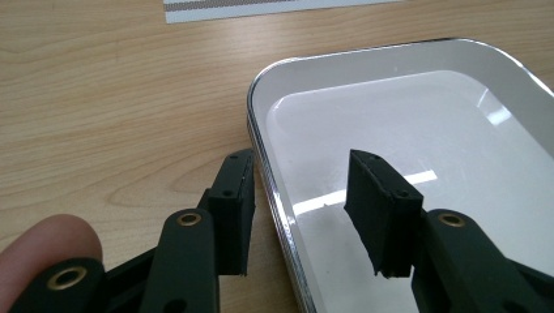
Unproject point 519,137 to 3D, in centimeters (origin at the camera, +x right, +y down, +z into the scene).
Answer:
(13.3, -1.1, 15.5)

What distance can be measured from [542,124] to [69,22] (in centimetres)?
29.6

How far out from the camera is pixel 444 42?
15.8 centimetres

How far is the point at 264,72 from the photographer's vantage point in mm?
134

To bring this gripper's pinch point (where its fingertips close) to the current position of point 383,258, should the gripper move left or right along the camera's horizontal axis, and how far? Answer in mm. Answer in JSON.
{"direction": "right", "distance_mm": 18}

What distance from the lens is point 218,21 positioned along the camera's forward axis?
0.206m

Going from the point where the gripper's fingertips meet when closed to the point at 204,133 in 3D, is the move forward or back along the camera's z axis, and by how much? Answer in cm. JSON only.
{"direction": "forward", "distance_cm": 3.8}

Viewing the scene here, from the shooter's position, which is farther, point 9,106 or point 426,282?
point 9,106

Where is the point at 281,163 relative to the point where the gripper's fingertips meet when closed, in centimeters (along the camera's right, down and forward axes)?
(-0.7, -0.4, 2.3)

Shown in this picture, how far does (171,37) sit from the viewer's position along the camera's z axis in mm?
193

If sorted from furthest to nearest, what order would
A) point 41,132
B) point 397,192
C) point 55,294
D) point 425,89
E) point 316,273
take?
point 425,89, point 41,132, point 316,273, point 397,192, point 55,294

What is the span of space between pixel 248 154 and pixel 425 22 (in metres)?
0.213

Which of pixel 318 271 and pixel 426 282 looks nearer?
pixel 426 282

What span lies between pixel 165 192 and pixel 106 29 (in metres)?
0.136

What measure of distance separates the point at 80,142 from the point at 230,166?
0.103 metres

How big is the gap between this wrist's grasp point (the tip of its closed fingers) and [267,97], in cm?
5.0

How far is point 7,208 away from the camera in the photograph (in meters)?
0.123

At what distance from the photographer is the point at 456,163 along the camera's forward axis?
0.146 metres

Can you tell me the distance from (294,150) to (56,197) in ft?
0.364

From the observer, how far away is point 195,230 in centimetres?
6.3

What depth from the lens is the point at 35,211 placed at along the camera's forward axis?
123 mm

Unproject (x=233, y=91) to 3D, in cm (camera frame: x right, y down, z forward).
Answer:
(-2.6, -3.9, 17.0)

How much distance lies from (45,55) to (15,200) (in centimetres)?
10.0

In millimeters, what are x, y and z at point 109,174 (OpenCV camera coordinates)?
(-81, 8, 135)

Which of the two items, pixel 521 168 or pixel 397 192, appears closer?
pixel 397 192

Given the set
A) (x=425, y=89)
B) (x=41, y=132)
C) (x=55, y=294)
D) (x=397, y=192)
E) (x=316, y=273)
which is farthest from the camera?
(x=425, y=89)

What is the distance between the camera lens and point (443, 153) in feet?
0.485
